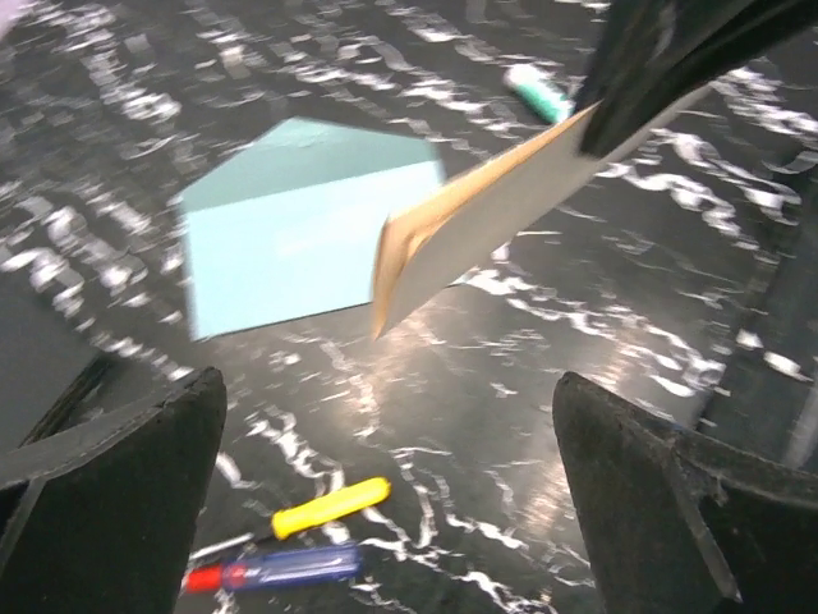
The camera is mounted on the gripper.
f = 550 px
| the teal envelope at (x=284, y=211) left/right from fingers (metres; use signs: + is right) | -0.09 |
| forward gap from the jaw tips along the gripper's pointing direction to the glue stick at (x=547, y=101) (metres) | 0.35 |
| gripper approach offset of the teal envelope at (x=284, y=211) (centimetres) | 28 |
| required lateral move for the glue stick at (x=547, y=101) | right |
